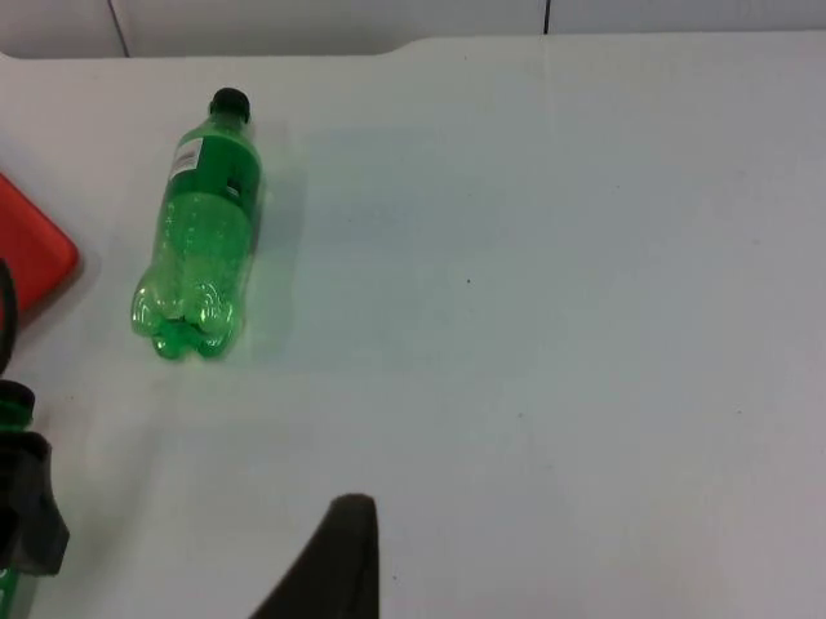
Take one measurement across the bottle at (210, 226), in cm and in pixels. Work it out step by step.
Actual size ≈ 5.9 cm
Edge pixels: (160, 212), (252, 238)
Size in the image = √((252 - 160)² + (238 - 212)²) = 96 px
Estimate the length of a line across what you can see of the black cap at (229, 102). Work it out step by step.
Actual size ≈ 2.8 cm
Edge pixels: (213, 98), (249, 107)
Size in the image = √((249 - 213)² + (107 - 98)²) = 37 px
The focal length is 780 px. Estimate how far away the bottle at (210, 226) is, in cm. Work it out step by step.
Distance from the camera = focal length · actual size / size in the image = 780 · 5.9 / 96 = 47.9 cm
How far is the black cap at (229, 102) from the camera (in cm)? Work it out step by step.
Distance from the camera = focal length · actual size / size in the image = 780 · 2.8 / 37 = 59.0 cm
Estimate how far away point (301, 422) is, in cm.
46.1
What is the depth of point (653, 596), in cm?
39.0
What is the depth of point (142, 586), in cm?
40.3
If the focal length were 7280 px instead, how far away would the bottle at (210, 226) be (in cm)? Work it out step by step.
Distance from the camera = focal length · actual size / size in the image = 7280 · 5.9 / 96 = 447.4 cm
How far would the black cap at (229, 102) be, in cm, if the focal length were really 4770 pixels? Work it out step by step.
Distance from the camera = focal length · actual size / size in the image = 4770 · 2.8 / 37 = 361.0 cm
